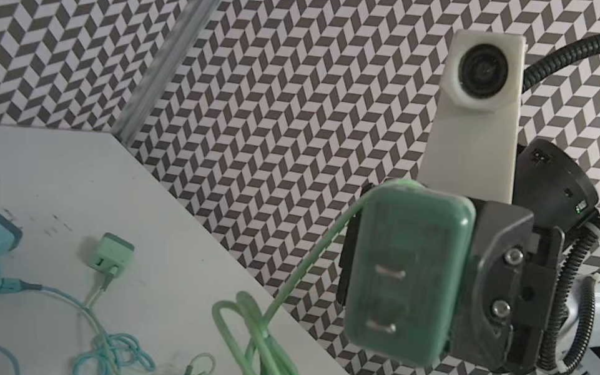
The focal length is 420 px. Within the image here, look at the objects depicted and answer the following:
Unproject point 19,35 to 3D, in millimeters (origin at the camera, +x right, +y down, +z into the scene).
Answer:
(-378, -189, 636)

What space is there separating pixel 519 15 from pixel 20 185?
793 mm

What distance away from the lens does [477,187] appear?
0.203 m

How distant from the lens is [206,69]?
34.80 inches

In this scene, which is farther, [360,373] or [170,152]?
[170,152]

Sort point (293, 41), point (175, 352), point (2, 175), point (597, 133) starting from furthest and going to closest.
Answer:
point (293, 41), point (597, 133), point (2, 175), point (175, 352)

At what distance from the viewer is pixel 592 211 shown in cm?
22.8

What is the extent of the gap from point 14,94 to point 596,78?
0.914 metres

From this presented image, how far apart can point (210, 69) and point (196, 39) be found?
2.42 inches

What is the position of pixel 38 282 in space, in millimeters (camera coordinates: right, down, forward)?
(-275, 99, 473)

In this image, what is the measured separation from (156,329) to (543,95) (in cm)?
69.2

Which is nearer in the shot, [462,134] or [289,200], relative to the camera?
[462,134]

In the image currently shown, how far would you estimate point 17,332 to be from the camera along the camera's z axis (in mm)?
433

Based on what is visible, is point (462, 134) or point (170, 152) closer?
point (462, 134)

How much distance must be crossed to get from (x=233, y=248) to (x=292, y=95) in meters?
0.320

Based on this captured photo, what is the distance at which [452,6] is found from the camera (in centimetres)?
72.3

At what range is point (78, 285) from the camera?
0.525 m

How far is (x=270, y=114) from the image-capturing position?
2.776 ft

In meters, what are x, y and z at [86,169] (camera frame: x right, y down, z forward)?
(-0.337, -0.022, 0.718)

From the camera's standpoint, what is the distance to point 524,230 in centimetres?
16.7

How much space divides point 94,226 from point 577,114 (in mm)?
777

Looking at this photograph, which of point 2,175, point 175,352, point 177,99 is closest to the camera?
point 175,352

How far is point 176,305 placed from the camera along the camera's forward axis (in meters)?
0.604
